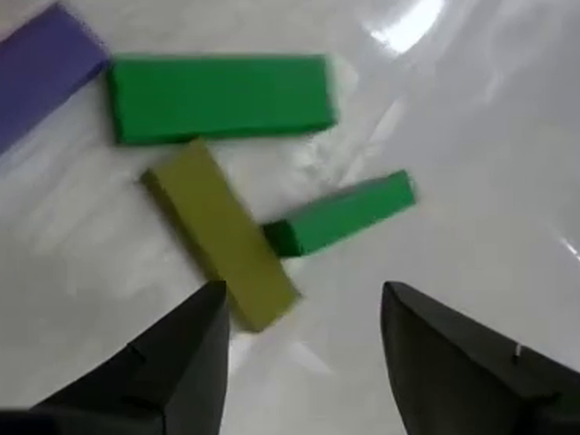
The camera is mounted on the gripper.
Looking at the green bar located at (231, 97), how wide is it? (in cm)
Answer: 3.1 centimeters.
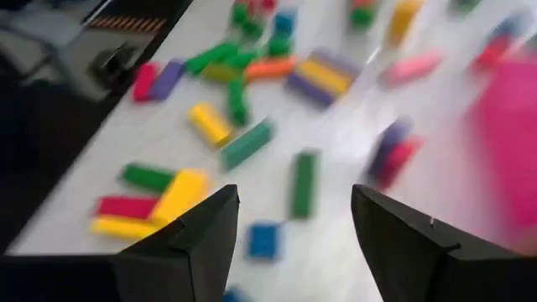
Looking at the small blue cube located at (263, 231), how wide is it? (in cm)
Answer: 2.6 centimeters.
